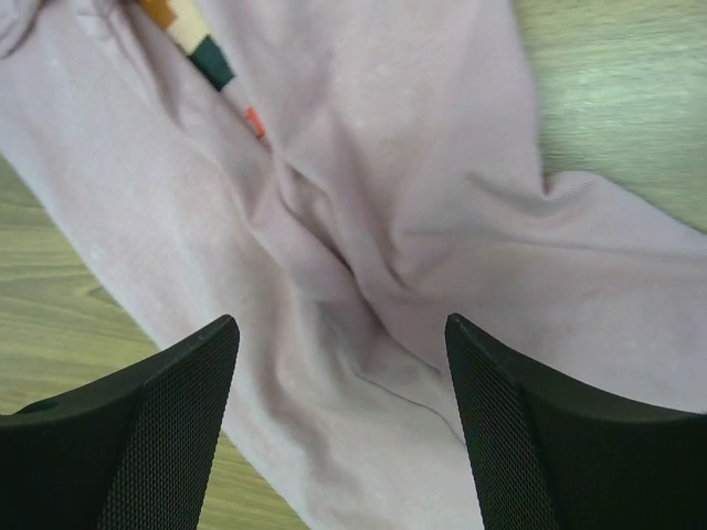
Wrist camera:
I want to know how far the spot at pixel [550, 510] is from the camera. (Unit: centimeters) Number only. 7.2
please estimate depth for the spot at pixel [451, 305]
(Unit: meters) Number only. 0.178
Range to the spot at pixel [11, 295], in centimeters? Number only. 25.9
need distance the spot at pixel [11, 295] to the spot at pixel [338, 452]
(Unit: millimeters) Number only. 218
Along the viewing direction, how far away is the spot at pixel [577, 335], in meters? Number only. 0.166
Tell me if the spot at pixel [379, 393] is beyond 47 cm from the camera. no
